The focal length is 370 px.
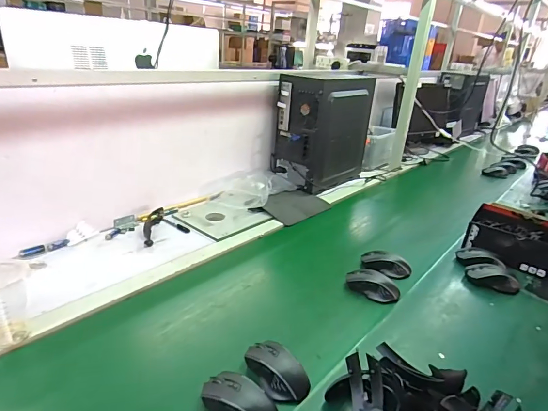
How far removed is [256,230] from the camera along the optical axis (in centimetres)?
103.8

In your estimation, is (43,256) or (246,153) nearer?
(43,256)

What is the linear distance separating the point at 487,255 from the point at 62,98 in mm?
1067

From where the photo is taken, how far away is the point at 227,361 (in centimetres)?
62.7

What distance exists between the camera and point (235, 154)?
125.5 centimetres

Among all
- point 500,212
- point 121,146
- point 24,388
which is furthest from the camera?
point 500,212

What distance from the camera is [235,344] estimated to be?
0.660 m

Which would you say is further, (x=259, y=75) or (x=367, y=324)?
(x=259, y=75)

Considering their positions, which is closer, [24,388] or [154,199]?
[24,388]

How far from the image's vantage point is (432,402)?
1.705ft

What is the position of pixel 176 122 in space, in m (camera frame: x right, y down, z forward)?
(-0.271, -0.230, 1.041)

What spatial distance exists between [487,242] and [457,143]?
137.9cm

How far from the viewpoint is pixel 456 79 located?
2285 mm

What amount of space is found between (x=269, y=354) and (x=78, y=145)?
65.1cm

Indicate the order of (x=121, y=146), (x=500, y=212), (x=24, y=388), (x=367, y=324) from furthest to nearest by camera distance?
(x=500, y=212) → (x=121, y=146) → (x=367, y=324) → (x=24, y=388)

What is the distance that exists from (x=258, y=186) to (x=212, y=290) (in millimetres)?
487

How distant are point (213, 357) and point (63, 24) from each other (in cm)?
89.1

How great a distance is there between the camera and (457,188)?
1830 mm

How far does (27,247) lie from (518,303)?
1.108m

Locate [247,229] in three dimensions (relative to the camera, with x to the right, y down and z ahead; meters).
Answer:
(-0.073, 0.068, 1.034)

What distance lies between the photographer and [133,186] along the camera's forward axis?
1021 millimetres

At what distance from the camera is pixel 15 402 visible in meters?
0.547

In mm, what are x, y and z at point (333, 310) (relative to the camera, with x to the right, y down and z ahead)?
(123, 218, 779)
